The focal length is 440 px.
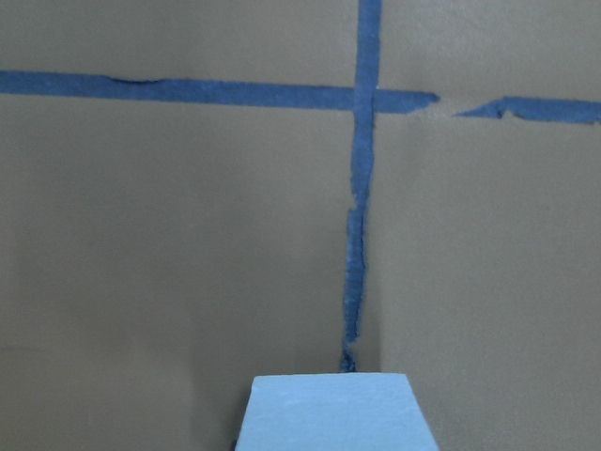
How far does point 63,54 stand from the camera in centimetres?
18.8

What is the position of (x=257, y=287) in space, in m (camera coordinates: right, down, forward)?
(-0.018, 0.026, 0.187)

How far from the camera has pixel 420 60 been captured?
0.601 ft

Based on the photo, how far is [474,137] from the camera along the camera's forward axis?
0.184 metres

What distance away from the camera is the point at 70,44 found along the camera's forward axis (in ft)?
0.615

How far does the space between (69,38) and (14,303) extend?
11.8 centimetres

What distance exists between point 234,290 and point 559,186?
14.5 cm

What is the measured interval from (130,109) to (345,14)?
0.100 meters

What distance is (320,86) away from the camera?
184 millimetres

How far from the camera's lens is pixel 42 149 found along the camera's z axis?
7.44 inches

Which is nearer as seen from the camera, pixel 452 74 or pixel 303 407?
pixel 303 407

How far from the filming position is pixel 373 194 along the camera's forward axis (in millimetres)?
184

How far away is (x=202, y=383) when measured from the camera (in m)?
0.191

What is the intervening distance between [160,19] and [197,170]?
6.7 cm

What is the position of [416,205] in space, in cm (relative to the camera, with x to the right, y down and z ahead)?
(4.9, -1.0, 18.4)

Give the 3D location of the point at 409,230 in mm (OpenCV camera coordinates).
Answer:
(46, 1, 184)

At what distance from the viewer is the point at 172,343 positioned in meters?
0.191

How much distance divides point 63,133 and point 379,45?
0.141m

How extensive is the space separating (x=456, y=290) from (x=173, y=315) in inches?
4.82

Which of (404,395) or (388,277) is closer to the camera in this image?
(404,395)

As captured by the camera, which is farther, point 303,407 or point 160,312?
point 160,312
